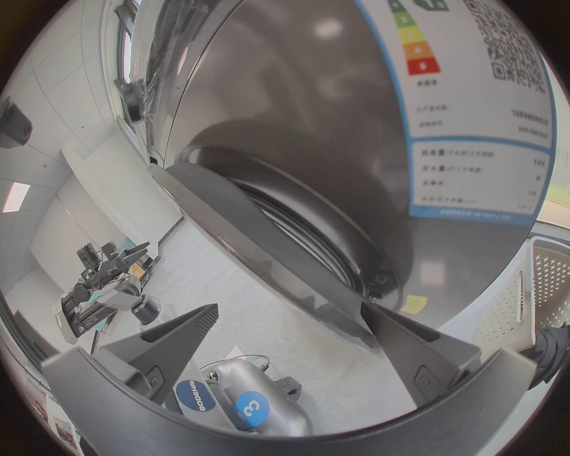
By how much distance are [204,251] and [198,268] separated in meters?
0.26

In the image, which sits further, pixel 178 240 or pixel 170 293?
pixel 178 240

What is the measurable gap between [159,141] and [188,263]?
1.83 meters

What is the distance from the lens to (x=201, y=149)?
122 mm

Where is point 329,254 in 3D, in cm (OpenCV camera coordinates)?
(4.6, 2.7, 15.3)

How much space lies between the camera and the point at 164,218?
9.364 ft

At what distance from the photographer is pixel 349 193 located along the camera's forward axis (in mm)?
75

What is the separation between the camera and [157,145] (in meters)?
0.17

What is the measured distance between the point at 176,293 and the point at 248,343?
1.13 metres

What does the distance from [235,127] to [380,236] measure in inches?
4.31

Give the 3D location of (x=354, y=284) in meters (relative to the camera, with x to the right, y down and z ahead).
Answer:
(0.084, 0.068, 0.171)

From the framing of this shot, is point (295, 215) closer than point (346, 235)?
No

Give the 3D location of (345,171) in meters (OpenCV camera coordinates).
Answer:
(0.028, -0.026, 0.067)

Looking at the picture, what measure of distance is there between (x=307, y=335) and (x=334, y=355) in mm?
138

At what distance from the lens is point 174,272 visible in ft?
5.39

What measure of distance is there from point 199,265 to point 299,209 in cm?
164.2

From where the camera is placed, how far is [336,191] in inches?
3.13

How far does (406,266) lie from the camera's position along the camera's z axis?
3.51 inches

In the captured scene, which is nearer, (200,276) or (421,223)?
(421,223)

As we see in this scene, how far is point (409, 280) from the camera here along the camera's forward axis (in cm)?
9.8

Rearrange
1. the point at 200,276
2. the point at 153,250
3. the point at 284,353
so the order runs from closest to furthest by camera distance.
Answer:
the point at 284,353
the point at 200,276
the point at 153,250

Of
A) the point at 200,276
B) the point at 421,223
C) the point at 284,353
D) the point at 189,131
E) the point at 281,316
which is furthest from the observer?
the point at 200,276

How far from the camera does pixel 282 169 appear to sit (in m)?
0.09
